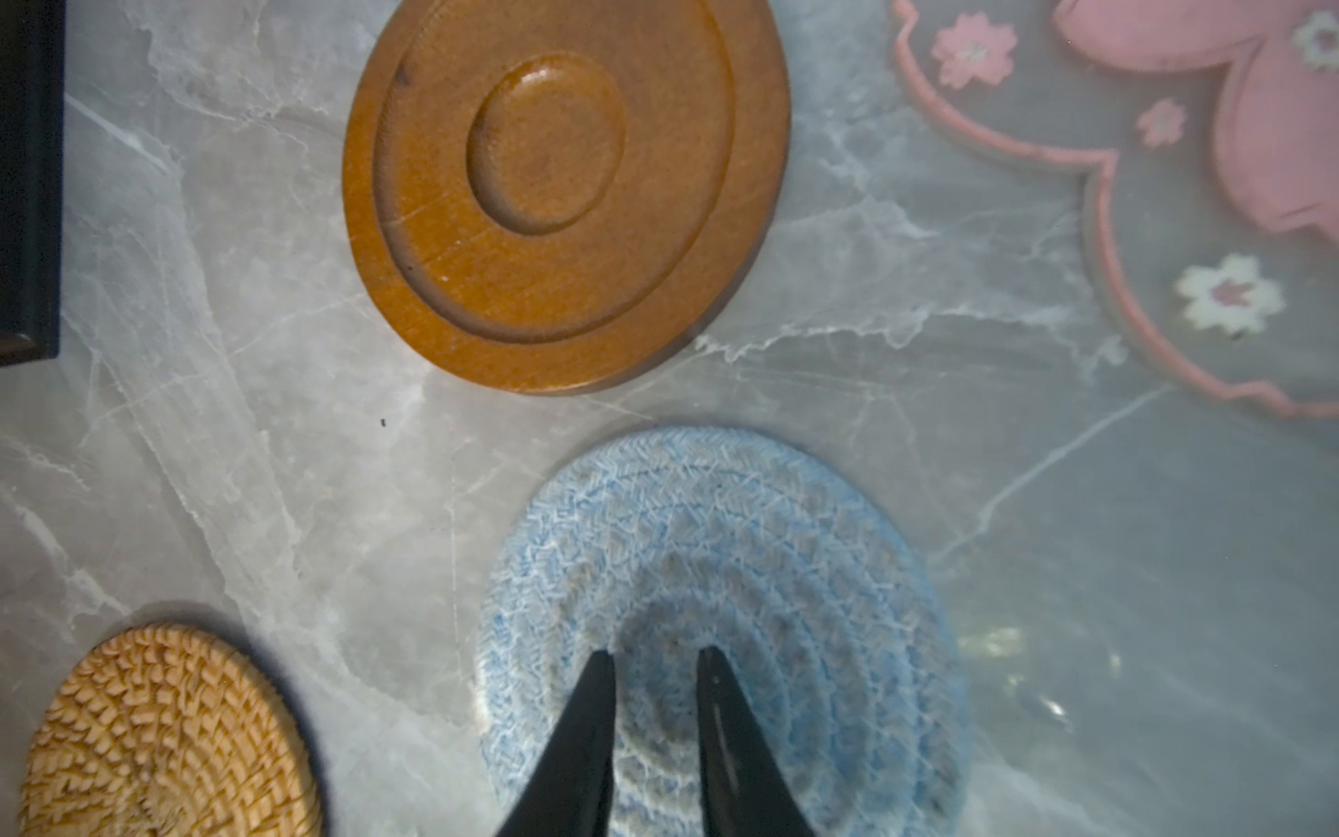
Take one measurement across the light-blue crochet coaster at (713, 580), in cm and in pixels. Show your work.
Actual span: about 10.2 cm
Edges: (482, 631), (950, 631)
Span in the image = 950 - 482 = 468 px
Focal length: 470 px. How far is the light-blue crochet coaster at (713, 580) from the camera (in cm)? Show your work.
Depth = focal length * actual span / span in the image = 470 * 10.2 / 468 = 10.2 cm
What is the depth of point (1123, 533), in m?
0.09
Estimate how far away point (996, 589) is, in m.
0.09
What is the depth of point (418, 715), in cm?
11.8
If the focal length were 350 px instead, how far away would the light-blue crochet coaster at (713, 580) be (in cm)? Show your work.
Depth = focal length * actual span / span in the image = 350 * 10.2 / 468 = 7.6 cm
